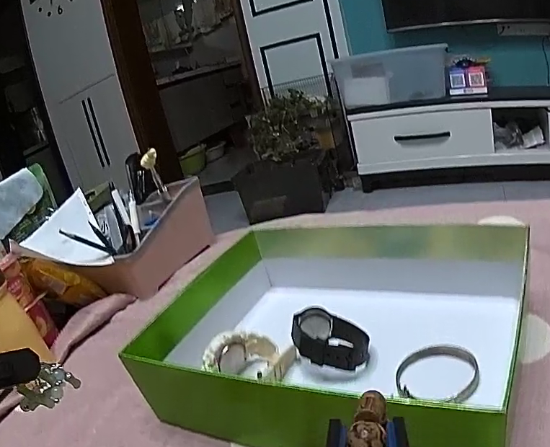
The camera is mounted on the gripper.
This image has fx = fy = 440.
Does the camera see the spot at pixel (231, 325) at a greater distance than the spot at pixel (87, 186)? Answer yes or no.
No

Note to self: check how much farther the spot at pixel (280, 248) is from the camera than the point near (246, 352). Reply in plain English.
By about 92mm.

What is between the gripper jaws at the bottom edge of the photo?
A small brown carved-looking object

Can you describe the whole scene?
An open green box with a white interior sits on a pink cloth, holding a black watch, a cream watch-like band and a silver-coloured bangle. To the left is a pinkish container filled with pens and papers. Behind are a potted plant, a white cabinet with a clear plastic bin on it, and a doorway to another room.

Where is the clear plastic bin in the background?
It is on top of the white cabinet with the dark top.

